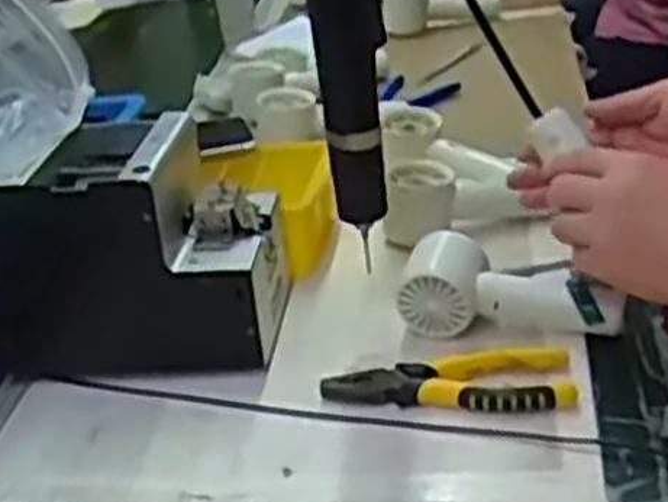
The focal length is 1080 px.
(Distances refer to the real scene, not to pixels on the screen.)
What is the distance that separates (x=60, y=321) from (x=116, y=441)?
3.81 inches

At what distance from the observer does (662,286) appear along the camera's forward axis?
61.6 centimetres

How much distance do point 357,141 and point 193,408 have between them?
0.201 meters

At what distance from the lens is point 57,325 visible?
2.345 ft

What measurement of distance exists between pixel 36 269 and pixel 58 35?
0.157 meters

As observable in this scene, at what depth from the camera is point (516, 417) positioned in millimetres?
639

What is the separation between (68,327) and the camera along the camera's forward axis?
71.5 centimetres

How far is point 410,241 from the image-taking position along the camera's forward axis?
33.14 inches

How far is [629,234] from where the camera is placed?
2.014ft

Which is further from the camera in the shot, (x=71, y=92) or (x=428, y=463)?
(x=71, y=92)

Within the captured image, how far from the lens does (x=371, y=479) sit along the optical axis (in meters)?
0.612

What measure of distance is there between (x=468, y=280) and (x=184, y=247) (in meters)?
0.188

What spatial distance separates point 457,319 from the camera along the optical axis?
2.346ft

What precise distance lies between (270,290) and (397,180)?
16.5cm

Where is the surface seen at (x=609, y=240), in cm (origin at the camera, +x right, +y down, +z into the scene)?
(15.9, -0.6, 62.6)

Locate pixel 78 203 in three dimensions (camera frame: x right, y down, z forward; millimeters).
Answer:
(-158, -29, 670)

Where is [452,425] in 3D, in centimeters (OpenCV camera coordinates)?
(7.0, 10.3, 64.2)

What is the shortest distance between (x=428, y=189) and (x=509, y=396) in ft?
0.758

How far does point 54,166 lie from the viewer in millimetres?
731

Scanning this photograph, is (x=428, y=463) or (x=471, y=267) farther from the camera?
(x=471, y=267)
